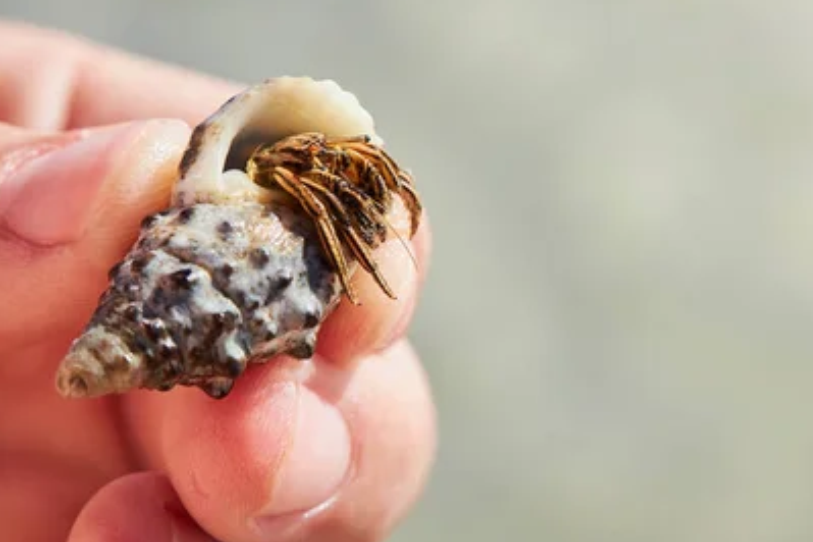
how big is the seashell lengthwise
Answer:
Roughly 3 centimetres
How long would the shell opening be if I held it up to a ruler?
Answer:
Roughly 2 centimetres
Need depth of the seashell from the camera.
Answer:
Roughly 14 centimetres
